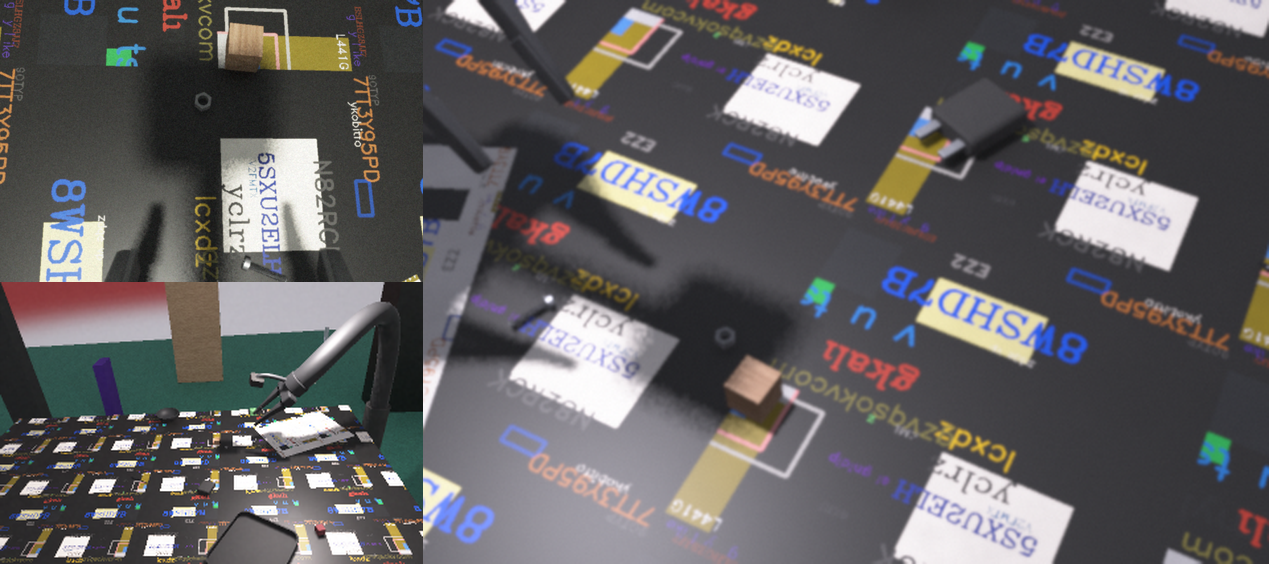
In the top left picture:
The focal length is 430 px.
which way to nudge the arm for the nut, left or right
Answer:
Left
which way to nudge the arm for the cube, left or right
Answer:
Right
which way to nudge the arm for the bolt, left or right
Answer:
Right
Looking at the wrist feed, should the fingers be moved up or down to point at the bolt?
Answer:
Down
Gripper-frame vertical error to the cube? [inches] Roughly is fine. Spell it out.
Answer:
Up by one inch
